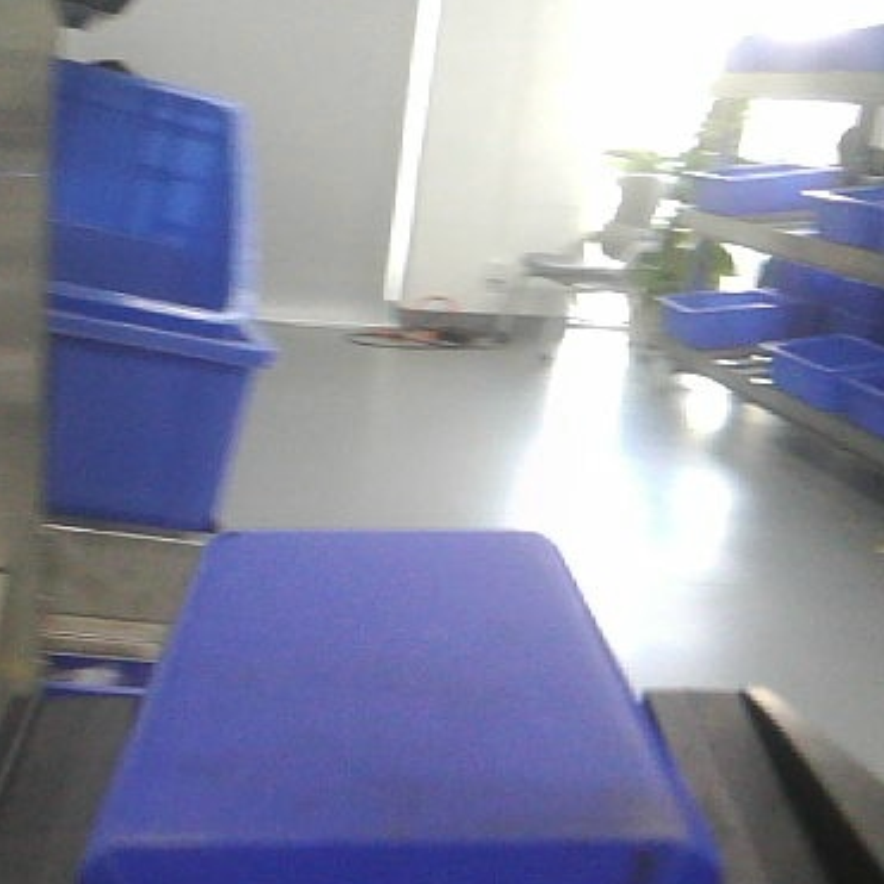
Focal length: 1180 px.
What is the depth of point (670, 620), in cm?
248.9
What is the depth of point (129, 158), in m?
1.089
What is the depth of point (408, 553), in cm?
12.2
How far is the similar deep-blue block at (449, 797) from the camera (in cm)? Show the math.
True size: about 3.9 cm
Endpoints: (106, 797), (687, 797)
Apparent size = 687 - 106 = 581 px
Distance from the camera = focal length * true size / apparent size = 1180 * 3.9 / 581 = 7.9 cm
